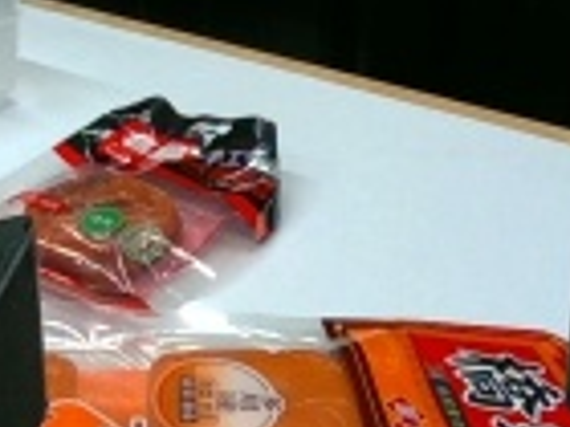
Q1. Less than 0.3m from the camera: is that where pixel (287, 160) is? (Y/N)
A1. N

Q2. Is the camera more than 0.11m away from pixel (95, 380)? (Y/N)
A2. Y

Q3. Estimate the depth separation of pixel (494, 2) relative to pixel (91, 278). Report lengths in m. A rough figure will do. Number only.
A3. 1.92

